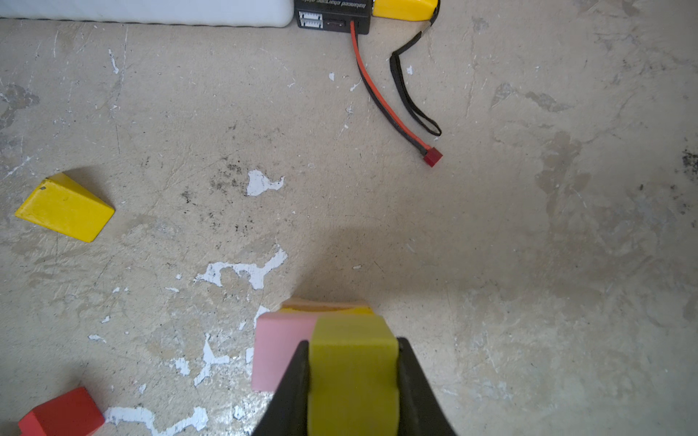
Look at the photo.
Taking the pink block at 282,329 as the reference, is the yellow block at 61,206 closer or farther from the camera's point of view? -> farther
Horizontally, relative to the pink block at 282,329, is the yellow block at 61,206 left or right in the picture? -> left
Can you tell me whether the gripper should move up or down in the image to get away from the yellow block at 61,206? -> down
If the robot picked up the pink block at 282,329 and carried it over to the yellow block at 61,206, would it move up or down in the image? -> up
